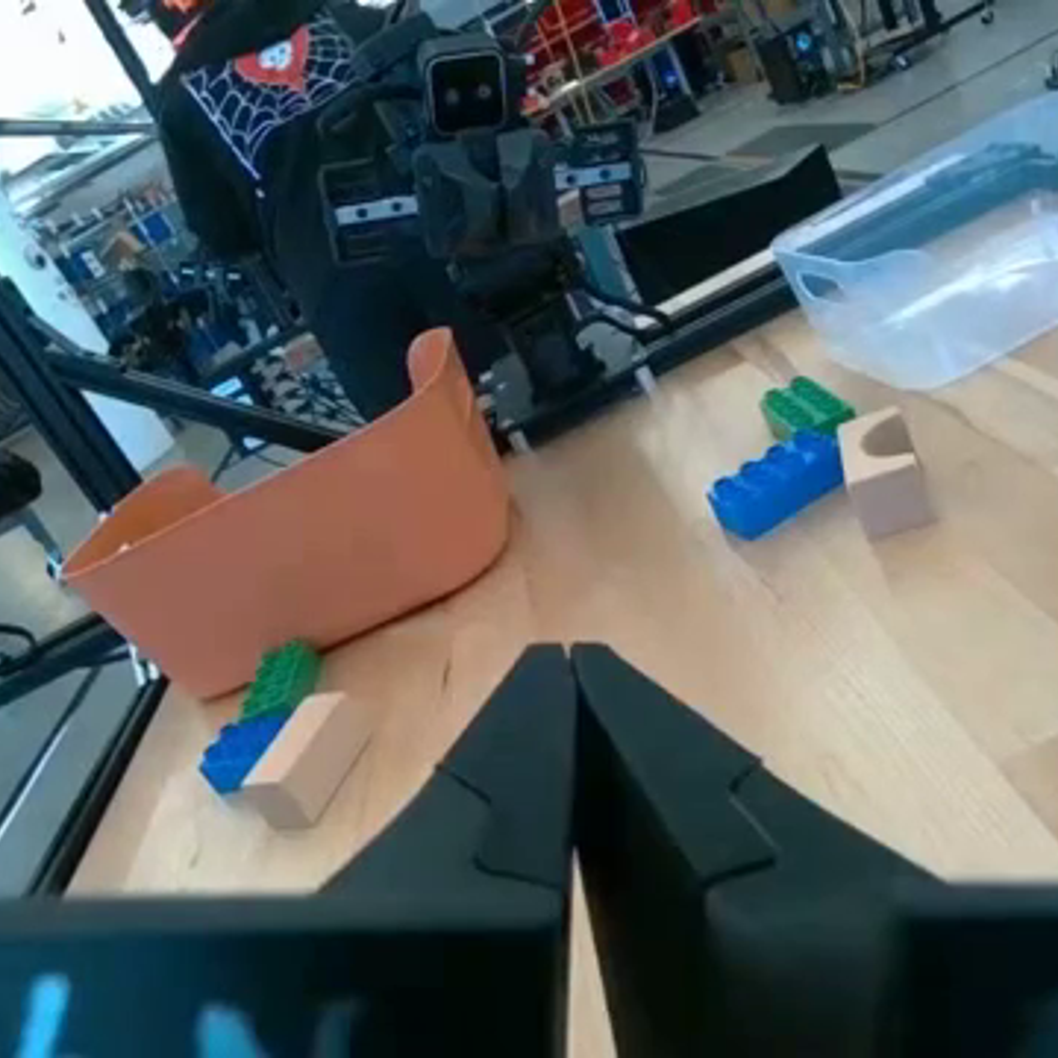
If this image had been mistakenly mirrored left-to-right, on which side of the green block at [292, 662] would the blue block at [774, 486] appear, left or right? -> Left.
If I push the pale tan wooden block at [292, 783] from its left side, will it move toward the centre or away from the centre of the photo? -> Toward the centre.
To tow the blue block at [774, 486] further from the centre of the photo, which side of it should the rope be tied to, right or left? -> Right.
When a scanner sweeps this picture from top to bottom, does it reach the blue block at [774, 486] later than the green block at [292, 662]? -> No.
